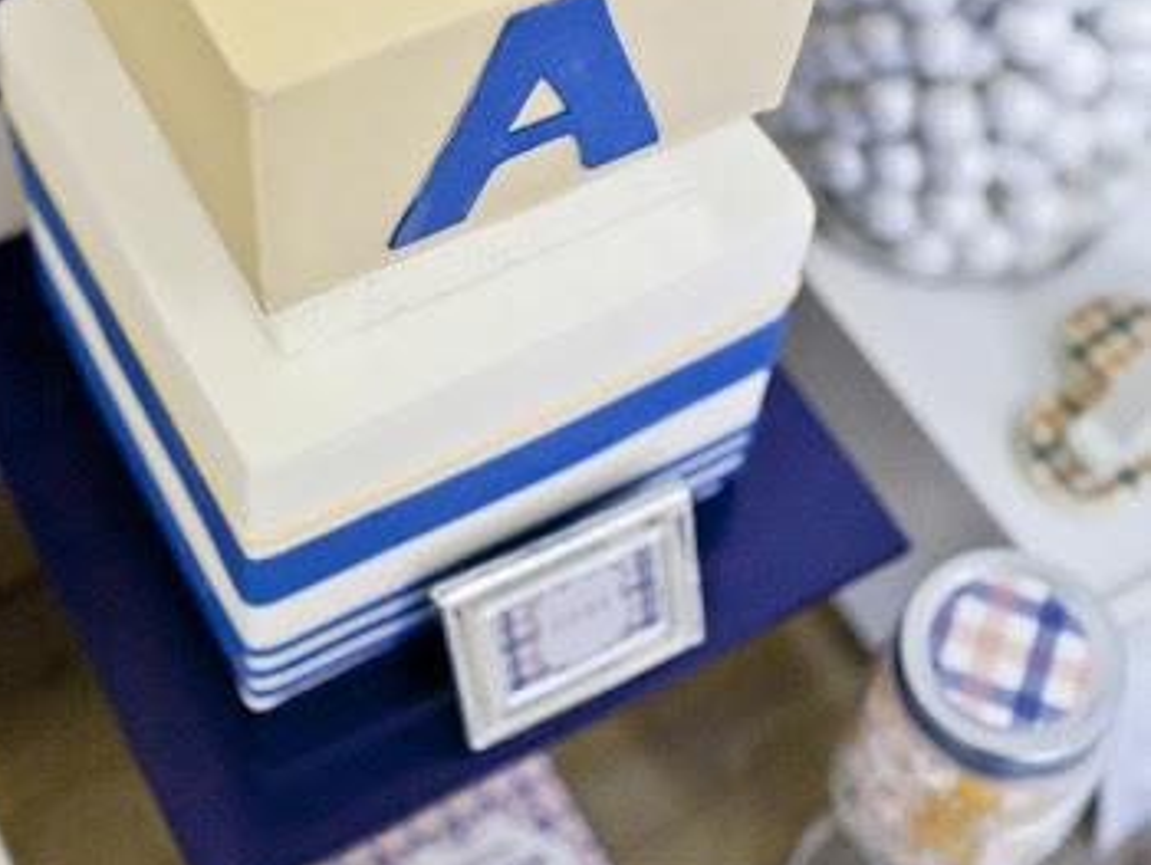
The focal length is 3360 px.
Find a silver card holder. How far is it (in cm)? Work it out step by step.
Pixel: (573, 610)
Edges: (458, 692), (692, 527)
Span in the image = √((692 - 458)² + (692 - 527)²) = 286 px
Real span ≈ 7.9 cm
Distance = focal length · real span / span in the image = 3360 · 7.9 / 286 = 92.8 cm
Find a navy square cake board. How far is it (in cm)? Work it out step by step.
Pixel: (369, 712)
Edges: (44, 564), (892, 554)
Span in the image = √((892 - 44)² + (564 - 554)²) = 848 px
Real span ≈ 24.5 cm
Distance = focal length · real span / span in the image = 3360 · 24.5 / 848 = 97.1 cm
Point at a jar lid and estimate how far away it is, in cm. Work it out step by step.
Pixel: (1007, 666)
Edges: (925, 580), (1093, 748)
Span in the image = √((1093 - 925)² + (748 - 580)²) = 238 px
Real span ≈ 6.7 cm
Distance = focal length · real span / span in the image = 3360 · 6.7 / 238 = 94.6 cm
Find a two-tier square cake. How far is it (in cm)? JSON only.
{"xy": [402, 64], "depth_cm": 76.3}
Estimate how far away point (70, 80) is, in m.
0.904
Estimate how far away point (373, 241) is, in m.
0.808
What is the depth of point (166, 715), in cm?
95.0
